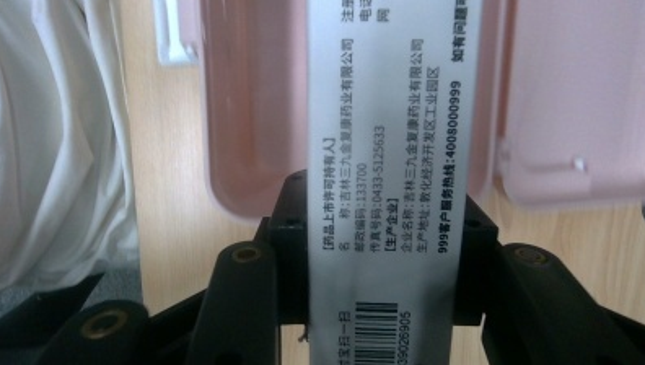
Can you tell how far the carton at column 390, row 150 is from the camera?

6.7 cm

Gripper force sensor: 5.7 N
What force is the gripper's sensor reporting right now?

The gripper force sensor reads 5.7 N.

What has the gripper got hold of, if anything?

A white medicine box

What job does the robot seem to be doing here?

Moving a box to or from a pink container

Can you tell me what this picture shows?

A black gripper holds a white box printed with Chinese text and a barcode above a light wooden surface, with an open pink container behind it and white fabric on the left.

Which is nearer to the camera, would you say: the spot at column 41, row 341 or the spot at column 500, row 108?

the spot at column 500, row 108

